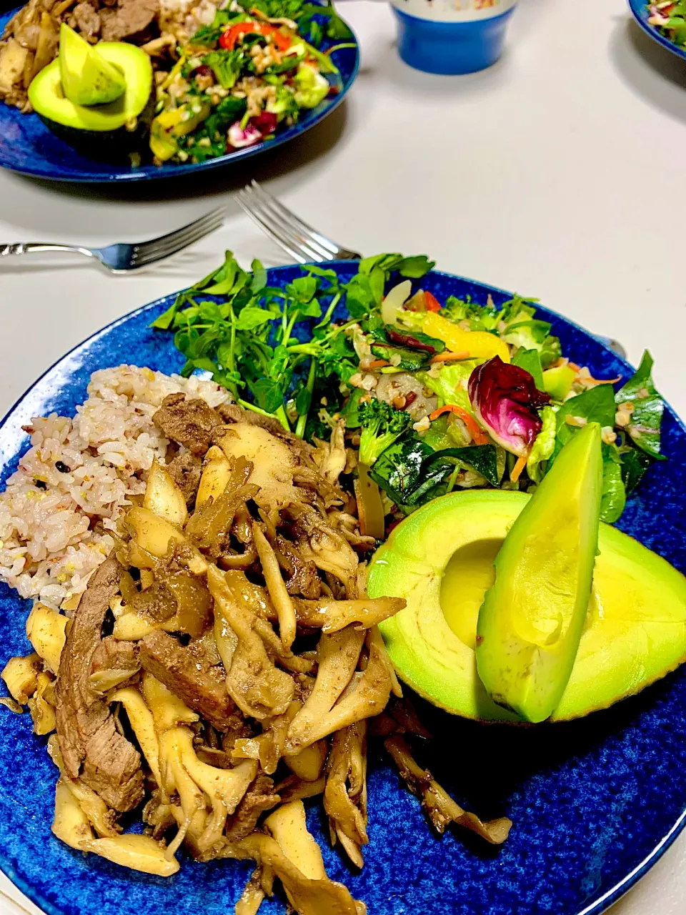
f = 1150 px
farther from camera: the sliced beef located at (90, 708) or the yellow bell pepper slice located at (464, 339)?
The yellow bell pepper slice.
Distance from camera to the avocado slice located at (542, 585): does it exceed 25 cm?
Yes.
How much distance separates the camera from point (552, 252)?
59.7 cm.
closest to cam between point (546, 615) and point (92, 387)?
Point (546, 615).
Estimate depth: point (339, 276).
49.8 cm.
